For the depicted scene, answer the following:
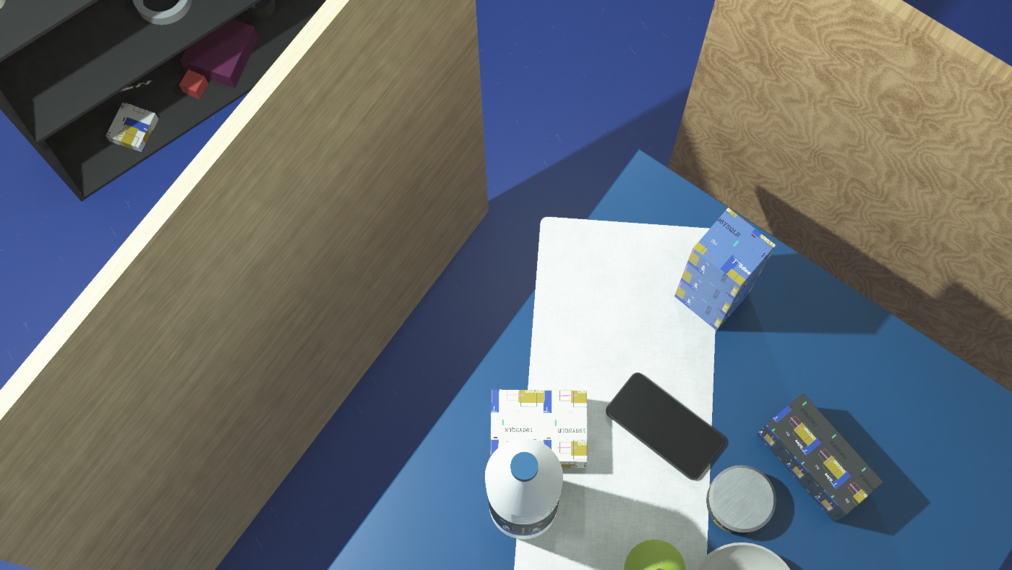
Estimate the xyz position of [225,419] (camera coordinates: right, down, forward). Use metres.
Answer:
(-0.410, 0.197, 2.018)

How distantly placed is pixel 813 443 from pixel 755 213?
665 mm

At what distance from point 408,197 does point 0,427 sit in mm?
889

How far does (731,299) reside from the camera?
1.70m

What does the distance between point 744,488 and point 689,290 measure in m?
0.26

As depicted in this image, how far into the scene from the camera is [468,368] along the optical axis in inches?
102.19

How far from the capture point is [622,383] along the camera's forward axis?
1.82 metres

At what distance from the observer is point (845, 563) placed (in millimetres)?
1756

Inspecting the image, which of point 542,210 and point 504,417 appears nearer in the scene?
point 504,417

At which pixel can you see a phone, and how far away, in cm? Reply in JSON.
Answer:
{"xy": [665, 426], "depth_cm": 180.0}

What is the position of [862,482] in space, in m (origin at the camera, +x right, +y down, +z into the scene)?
(0.440, 0.244, 1.710)

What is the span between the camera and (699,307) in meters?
1.82

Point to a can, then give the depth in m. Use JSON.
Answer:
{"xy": [741, 500], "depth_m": 1.745}

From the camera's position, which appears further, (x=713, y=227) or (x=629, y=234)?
(x=629, y=234)

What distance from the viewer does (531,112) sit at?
2.74 meters

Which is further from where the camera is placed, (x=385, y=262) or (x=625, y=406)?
(x=385, y=262)

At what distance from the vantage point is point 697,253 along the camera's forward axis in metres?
1.66

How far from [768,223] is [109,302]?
1.23 metres

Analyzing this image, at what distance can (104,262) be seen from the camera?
8.734ft
